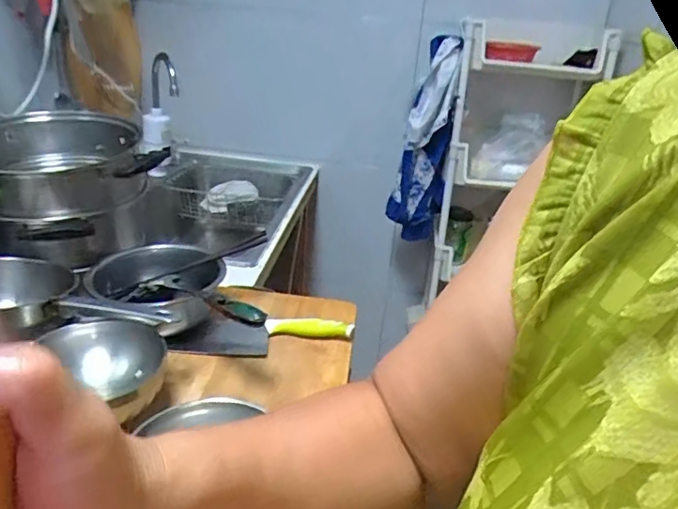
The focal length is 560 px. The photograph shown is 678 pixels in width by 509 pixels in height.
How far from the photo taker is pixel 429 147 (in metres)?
1.319

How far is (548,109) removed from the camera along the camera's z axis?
144.0cm

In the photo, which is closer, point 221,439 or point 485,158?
point 221,439

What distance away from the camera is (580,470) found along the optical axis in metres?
0.198

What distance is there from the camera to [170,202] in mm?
1462

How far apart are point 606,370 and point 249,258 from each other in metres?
0.861

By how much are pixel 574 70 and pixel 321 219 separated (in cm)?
79.8

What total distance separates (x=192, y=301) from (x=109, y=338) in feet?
0.391

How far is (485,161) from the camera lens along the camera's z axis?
1.409 m

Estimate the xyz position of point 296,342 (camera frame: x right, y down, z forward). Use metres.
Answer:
(-0.059, 0.122, 0.772)

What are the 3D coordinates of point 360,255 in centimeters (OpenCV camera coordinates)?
(7.1, 0.5, 187.2)

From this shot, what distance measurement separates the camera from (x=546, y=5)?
177.7 centimetres

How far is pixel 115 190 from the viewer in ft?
2.600

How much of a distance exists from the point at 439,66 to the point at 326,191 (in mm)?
555

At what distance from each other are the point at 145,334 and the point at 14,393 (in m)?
0.509

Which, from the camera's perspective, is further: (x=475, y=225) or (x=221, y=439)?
(x=475, y=225)

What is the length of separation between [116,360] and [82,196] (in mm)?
255

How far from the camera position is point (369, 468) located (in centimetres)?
31.0

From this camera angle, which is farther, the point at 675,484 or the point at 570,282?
the point at 570,282

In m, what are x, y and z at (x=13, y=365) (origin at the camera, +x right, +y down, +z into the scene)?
(-0.103, 0.035, 0.176)

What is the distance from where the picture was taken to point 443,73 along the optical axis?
1258 mm

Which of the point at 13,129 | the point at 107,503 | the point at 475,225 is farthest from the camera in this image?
the point at 475,225

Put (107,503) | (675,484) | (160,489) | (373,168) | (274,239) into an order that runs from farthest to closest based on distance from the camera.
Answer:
(373,168), (274,239), (160,489), (107,503), (675,484)
